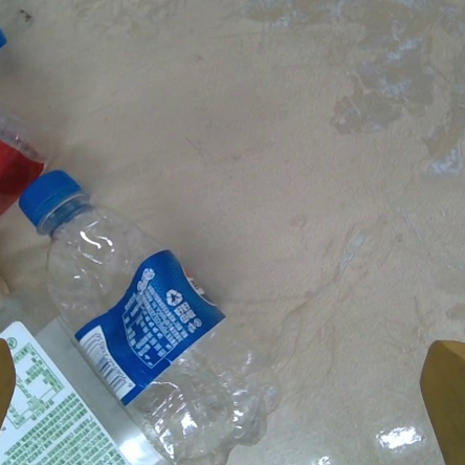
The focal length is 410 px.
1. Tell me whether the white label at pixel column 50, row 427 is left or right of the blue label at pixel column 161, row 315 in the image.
left
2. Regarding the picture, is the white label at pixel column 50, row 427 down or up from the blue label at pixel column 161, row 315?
down
